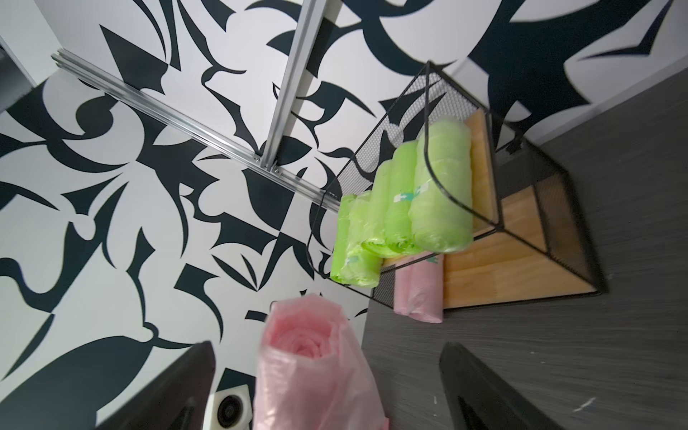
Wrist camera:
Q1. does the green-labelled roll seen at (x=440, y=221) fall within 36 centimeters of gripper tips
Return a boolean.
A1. true

